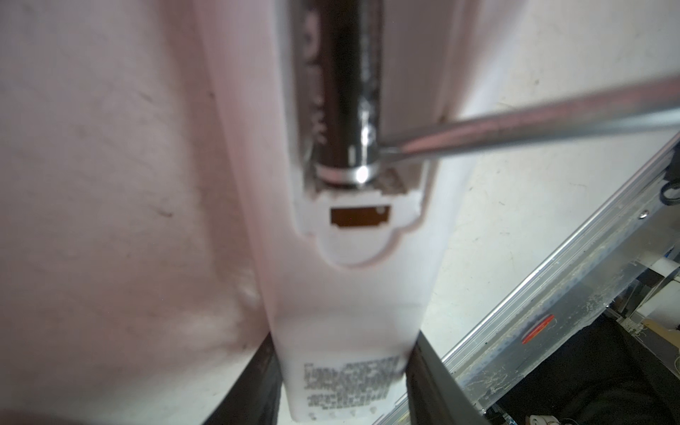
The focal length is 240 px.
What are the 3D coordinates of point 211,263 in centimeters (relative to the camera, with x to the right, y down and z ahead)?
(-3.7, 1.4, 6.6)

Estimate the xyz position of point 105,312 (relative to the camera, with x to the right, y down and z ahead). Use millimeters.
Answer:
(-61, 25, 61)

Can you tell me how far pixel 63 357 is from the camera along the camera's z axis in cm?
6.2

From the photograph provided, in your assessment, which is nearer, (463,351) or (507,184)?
(507,184)

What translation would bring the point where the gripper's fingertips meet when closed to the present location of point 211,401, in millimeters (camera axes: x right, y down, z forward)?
(-54, 24, 5)

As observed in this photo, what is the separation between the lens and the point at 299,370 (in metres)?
0.075

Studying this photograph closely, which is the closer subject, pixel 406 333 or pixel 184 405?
pixel 406 333

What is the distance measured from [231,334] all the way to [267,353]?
0.70 inches

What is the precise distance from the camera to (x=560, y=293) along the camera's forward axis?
0.263m

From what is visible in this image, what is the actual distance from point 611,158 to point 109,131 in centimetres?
23.2

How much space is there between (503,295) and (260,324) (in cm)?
19.4

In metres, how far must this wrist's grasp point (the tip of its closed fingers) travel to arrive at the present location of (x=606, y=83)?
0.153

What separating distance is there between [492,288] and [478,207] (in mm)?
99

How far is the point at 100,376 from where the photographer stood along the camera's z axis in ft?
0.229

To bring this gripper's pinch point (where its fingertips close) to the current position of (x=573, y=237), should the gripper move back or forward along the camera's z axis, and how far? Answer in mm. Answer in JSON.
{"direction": "forward", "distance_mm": 100}

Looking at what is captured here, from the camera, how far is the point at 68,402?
0.070 meters

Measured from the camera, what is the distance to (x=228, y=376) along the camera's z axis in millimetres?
95

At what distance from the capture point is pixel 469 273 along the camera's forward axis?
143 millimetres

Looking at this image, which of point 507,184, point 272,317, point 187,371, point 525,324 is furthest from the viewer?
point 525,324

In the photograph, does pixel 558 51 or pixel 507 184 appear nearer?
pixel 558 51

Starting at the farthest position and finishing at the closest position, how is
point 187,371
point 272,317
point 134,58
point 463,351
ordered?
point 463,351
point 187,371
point 272,317
point 134,58

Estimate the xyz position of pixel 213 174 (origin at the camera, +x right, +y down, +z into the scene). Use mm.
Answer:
(-30, -7, 55)

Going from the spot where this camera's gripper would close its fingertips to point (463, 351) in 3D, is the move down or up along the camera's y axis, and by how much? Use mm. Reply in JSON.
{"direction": "down", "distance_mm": 76}

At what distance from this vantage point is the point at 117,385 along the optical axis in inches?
2.92

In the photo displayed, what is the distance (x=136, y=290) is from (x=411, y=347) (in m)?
0.079

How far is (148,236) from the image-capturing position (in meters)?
0.056

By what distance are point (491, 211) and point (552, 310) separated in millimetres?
278
